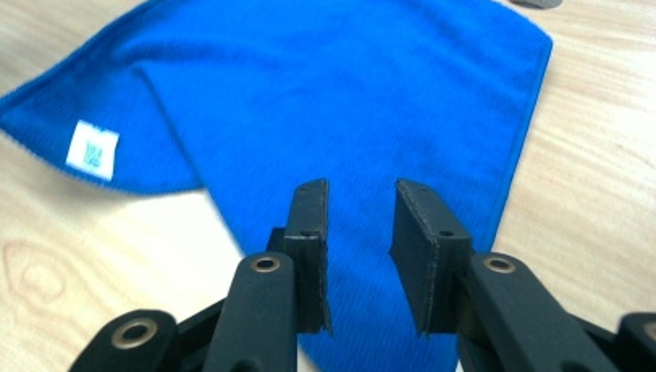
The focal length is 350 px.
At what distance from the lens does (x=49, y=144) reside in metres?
0.175

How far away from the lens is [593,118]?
0.694 ft

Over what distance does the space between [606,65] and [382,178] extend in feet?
0.637

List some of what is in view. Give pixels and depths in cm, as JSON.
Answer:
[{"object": "cloth", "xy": [336, 96], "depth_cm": 22.4}, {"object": "label", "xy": [92, 147], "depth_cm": 19.2}]

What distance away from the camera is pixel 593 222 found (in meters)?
0.170

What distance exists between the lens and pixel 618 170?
0.188 metres

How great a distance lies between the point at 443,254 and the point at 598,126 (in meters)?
0.198

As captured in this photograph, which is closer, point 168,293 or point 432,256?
point 432,256

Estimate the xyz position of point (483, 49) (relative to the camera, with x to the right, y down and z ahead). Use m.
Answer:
(0.108, -0.095, 0.241)

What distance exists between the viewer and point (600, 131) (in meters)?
0.205

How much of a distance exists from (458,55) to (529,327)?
9.00 inches

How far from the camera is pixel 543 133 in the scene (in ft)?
0.674

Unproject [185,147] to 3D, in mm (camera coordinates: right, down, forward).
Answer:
(-81, -22, 200)

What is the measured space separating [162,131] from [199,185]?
0.163 feet

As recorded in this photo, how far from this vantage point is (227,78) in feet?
0.779

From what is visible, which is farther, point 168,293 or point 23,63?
point 23,63

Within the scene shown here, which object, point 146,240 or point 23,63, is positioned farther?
point 23,63

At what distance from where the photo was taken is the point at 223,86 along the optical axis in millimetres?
232
